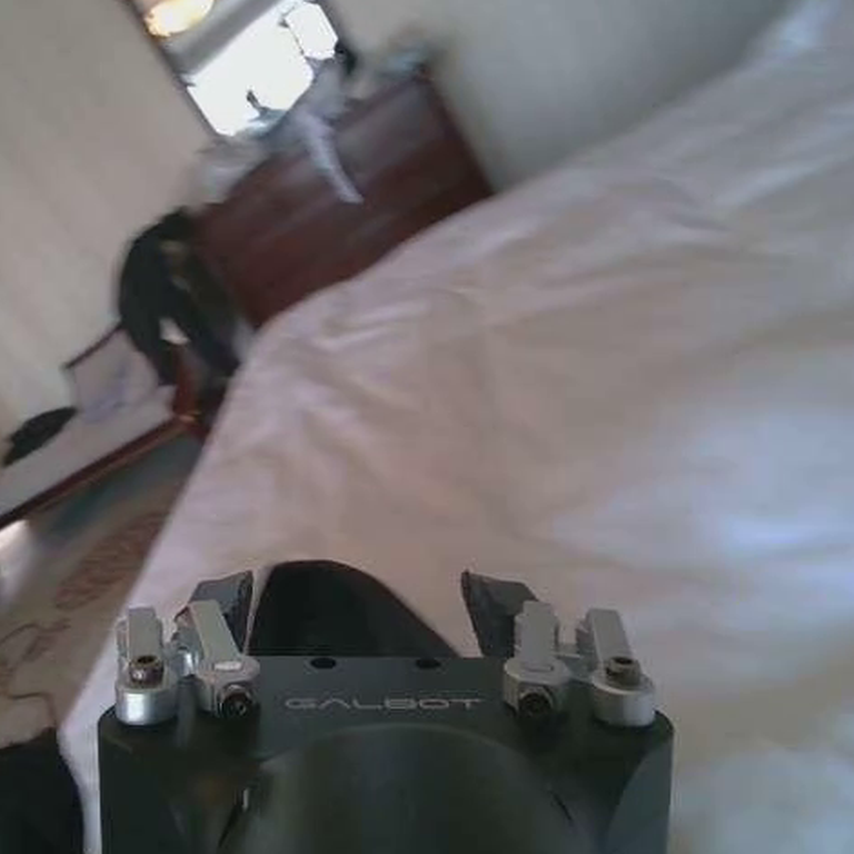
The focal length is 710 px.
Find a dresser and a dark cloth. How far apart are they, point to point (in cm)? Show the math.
Dresser: at (282, 240), depth ≈ 295.0 cm
Dark cloth: at (153, 298), depth ≈ 276.6 cm
Difference across the image ≈ 56.3 cm
Depth difference = 295.0 − 276.6 = 18.4 cm
Total distance = √(difference across the image² + depth difference²) = √(56.3² + 18.4²) = 59.2 cm
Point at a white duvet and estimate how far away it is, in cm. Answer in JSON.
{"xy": [620, 391], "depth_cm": 58.6}
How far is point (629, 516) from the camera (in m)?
0.48
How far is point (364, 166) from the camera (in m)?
2.76
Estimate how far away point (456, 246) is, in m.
1.26
